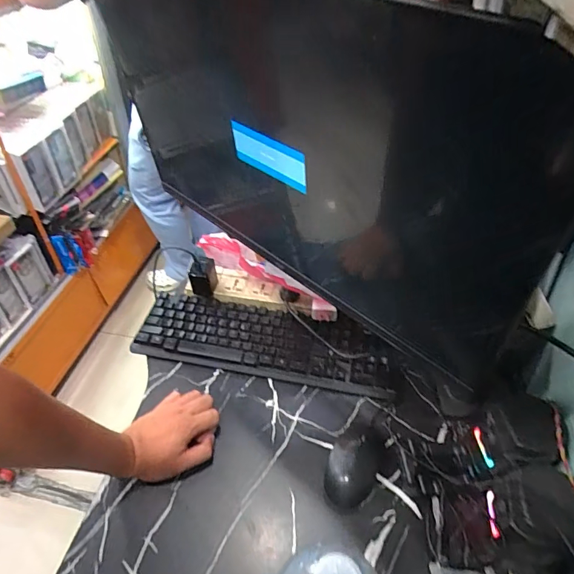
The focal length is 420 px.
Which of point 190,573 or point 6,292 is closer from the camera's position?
point 190,573

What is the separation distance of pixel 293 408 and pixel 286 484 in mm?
110

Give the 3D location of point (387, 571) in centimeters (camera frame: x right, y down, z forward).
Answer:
(11.4, 32.3, 47.7)

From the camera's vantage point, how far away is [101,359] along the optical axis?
1.769m

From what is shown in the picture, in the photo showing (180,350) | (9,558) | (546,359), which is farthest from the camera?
(9,558)

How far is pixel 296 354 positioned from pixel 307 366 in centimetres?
2.8

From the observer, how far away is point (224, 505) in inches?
20.55

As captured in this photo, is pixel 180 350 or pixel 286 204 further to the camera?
pixel 286 204

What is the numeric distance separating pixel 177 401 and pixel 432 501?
354mm

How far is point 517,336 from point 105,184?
1531mm

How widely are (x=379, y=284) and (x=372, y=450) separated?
275 mm

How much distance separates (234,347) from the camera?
0.678 m

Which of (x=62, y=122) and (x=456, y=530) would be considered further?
(x=62, y=122)

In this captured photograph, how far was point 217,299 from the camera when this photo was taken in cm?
75.2

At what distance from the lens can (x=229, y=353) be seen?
669 mm

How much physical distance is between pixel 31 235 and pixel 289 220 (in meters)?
0.848

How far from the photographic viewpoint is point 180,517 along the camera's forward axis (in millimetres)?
512

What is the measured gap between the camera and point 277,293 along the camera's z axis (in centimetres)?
73.7

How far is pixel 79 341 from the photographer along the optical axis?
5.584ft

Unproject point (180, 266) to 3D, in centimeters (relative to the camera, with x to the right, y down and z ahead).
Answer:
(-46.5, -9.0, 184.7)

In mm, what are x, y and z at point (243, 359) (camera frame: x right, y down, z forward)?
(-69, 113, 662)

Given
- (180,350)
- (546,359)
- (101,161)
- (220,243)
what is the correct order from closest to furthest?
(546,359) < (180,350) < (220,243) < (101,161)

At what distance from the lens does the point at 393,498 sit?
0.532 m
